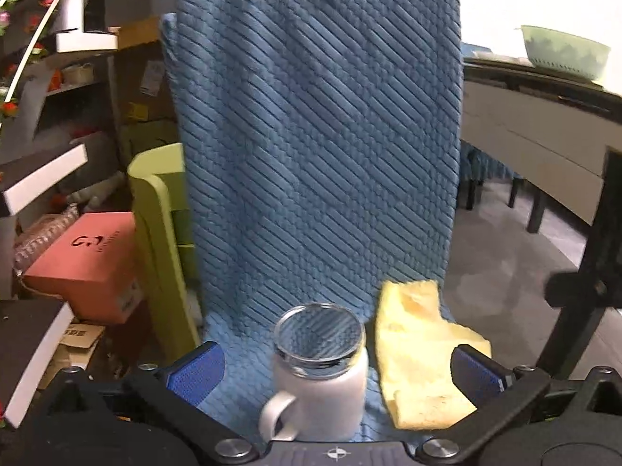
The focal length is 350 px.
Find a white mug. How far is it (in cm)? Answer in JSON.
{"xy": [321, 389], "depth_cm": 25.5}
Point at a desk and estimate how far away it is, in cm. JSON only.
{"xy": [574, 130], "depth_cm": 39.0}
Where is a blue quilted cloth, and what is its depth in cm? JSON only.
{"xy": [316, 134], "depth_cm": 38.5}
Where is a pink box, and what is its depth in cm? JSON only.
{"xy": [88, 270], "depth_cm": 61.4}
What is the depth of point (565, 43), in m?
0.45
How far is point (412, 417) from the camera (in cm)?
30.6
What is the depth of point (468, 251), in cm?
144.6
